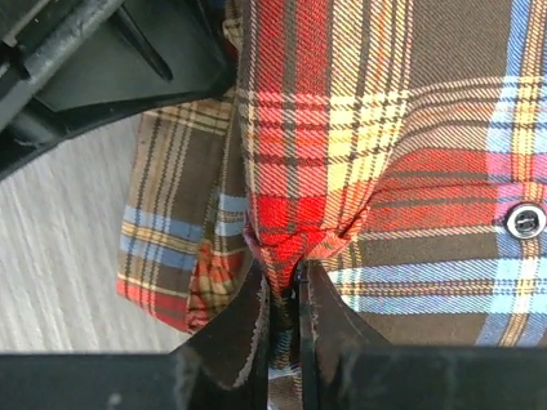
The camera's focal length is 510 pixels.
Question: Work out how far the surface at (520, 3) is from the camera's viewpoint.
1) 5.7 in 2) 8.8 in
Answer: 1

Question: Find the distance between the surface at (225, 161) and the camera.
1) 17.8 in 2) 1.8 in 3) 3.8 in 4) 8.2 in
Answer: 4

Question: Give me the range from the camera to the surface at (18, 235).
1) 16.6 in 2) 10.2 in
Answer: 2

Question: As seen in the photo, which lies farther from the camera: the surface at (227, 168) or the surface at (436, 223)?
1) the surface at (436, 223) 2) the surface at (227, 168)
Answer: 2

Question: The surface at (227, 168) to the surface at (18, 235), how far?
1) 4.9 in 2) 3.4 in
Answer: 1

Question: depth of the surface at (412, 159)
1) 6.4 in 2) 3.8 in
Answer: 1

